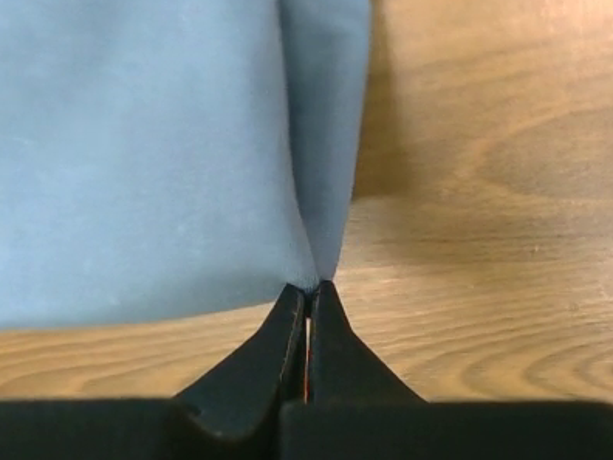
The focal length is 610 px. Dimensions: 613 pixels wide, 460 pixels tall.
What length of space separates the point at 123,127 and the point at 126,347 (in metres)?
0.088

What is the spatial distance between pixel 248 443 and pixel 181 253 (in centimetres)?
15.3

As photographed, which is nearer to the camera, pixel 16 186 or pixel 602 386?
pixel 602 386

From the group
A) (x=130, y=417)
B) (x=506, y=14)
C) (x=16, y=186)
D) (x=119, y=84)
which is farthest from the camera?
(x=16, y=186)

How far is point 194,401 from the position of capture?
8.0cm

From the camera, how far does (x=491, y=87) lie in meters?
0.174

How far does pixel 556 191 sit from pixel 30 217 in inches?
6.86

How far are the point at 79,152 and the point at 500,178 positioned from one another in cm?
13.6

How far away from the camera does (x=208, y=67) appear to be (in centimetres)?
18.2

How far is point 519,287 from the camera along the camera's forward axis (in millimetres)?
187

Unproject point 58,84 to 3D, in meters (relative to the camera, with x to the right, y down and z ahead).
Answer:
(-0.082, -0.048, 0.202)

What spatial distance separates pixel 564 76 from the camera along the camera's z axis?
0.548 feet

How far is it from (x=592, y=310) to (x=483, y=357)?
3.7 cm

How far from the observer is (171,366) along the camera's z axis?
0.233 meters

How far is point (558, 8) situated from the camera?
16.3cm

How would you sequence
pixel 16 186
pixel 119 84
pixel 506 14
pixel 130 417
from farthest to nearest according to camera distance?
pixel 16 186 → pixel 119 84 → pixel 506 14 → pixel 130 417

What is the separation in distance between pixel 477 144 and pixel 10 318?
0.574 feet

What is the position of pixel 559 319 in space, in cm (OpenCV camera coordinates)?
(7.9, 2.8, 18.5)

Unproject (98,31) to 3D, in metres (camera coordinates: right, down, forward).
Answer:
(-0.066, -0.063, 0.193)

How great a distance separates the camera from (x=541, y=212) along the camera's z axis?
179 mm

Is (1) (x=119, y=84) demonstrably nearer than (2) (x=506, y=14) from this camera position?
No

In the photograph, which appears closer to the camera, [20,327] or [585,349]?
[585,349]

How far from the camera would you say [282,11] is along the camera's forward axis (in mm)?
176
